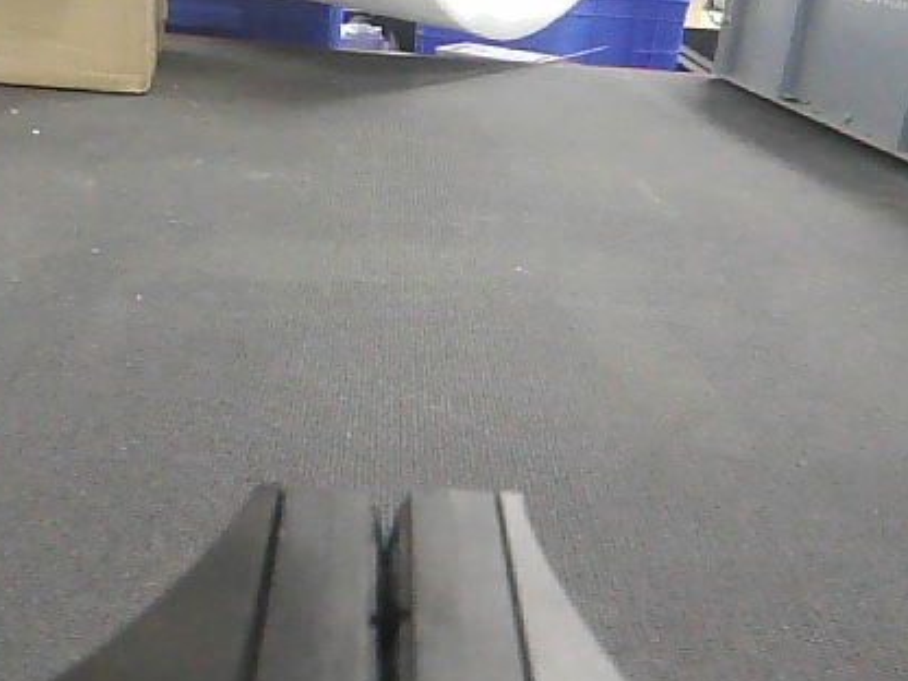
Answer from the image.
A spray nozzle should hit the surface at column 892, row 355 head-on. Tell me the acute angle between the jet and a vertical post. 0 deg
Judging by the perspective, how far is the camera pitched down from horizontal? 23 deg
